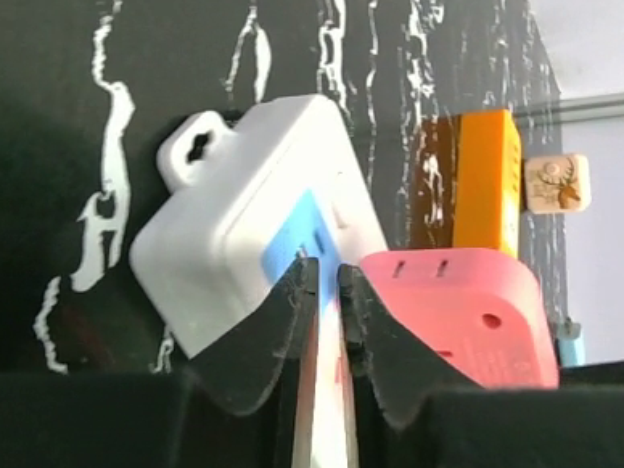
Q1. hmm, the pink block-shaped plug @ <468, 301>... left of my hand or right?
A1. For the pink block-shaped plug @ <468, 301>, it's right.

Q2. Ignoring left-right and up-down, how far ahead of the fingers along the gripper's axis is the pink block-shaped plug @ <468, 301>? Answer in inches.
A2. The pink block-shaped plug @ <468, 301>: 0.2 inches.

